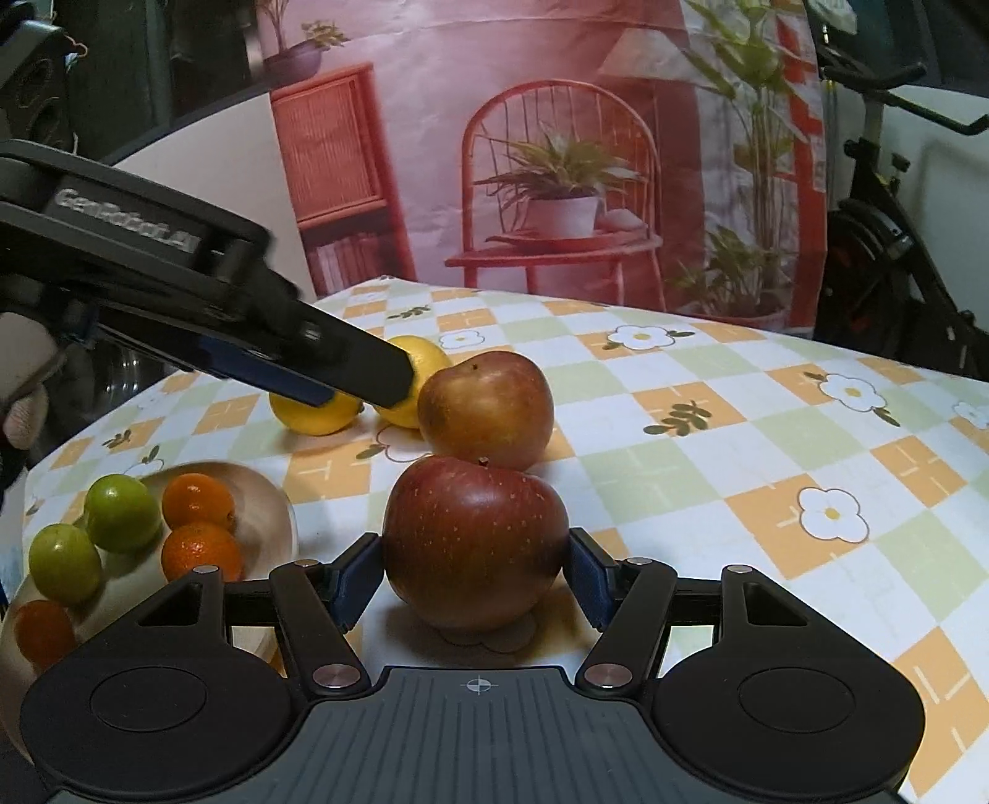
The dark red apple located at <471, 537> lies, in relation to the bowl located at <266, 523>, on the right side of it in the image.
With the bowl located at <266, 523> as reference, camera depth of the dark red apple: closer.
